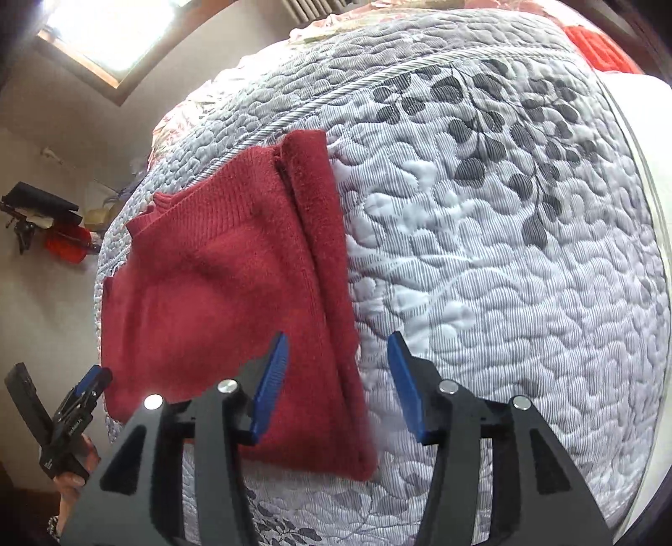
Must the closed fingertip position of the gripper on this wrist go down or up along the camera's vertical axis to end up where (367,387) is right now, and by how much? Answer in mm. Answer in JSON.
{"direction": "down", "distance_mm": 42}

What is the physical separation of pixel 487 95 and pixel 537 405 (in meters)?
0.240

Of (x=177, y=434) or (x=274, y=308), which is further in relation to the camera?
(x=274, y=308)

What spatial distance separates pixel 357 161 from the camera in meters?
0.190

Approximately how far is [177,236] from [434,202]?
0.894ft

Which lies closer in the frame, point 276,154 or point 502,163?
point 502,163

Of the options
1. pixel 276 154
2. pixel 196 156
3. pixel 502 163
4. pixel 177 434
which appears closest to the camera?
pixel 177 434

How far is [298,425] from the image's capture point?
0.180 metres

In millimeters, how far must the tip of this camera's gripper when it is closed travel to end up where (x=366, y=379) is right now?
65

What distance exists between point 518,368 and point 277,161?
0.243 m

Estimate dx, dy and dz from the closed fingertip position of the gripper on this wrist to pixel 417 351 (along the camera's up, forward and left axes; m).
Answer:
(-0.012, 0.037, -0.053)

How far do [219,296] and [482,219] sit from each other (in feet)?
0.768

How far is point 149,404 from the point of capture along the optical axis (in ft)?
0.200

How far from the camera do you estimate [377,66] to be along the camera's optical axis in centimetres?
18.0

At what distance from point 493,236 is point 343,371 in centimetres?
14.1

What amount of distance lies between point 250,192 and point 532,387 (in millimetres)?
273

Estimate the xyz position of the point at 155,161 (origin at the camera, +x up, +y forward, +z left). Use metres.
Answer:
(0.588, 0.965, 0.897)

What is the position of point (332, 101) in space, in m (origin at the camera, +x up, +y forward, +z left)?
(0.164, 0.200, 0.004)

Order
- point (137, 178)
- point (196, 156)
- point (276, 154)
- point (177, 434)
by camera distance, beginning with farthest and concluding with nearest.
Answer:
1. point (137, 178)
2. point (196, 156)
3. point (276, 154)
4. point (177, 434)

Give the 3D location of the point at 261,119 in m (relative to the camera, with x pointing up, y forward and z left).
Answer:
(0.174, 0.237, 0.082)

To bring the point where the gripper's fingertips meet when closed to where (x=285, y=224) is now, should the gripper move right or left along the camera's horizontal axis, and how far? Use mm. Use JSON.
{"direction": "left", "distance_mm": 39}

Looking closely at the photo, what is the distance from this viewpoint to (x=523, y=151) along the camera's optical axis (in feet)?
0.485

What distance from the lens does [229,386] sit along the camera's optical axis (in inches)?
3.01

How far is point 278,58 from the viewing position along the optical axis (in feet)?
2.543

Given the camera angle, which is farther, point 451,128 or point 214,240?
point 214,240

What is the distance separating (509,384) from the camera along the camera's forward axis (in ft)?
0.451

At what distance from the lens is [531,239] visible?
0.148 m
